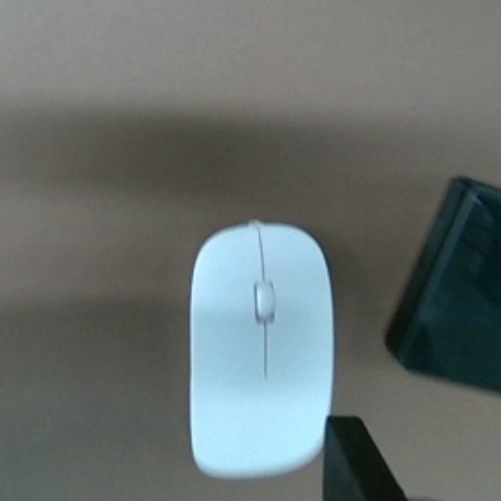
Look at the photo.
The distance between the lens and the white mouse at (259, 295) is 276 mm.
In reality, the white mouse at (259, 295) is 58 mm wide.
